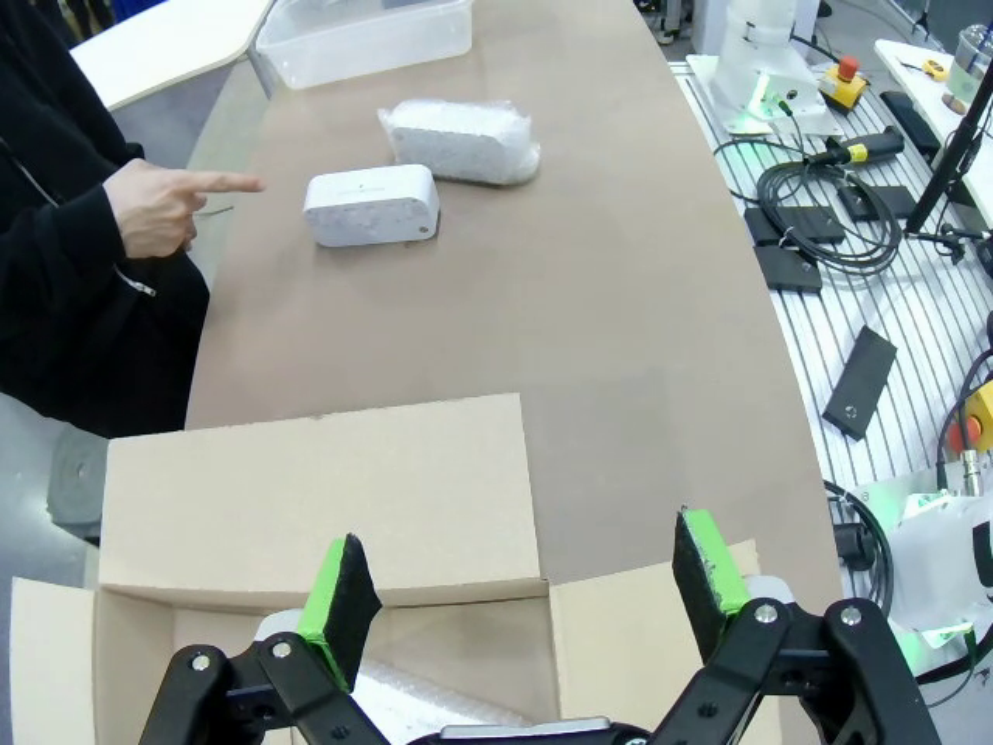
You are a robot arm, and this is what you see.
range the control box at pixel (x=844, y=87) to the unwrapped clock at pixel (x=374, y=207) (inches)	34
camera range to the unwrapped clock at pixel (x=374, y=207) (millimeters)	531
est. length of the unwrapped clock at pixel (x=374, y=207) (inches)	5
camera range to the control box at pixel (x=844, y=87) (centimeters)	78
